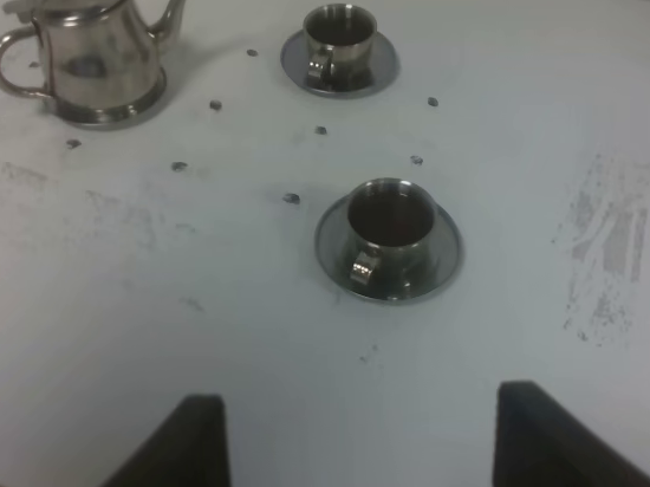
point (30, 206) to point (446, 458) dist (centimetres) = 32
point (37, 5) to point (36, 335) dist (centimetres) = 22
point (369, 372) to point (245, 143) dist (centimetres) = 21
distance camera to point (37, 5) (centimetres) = 47
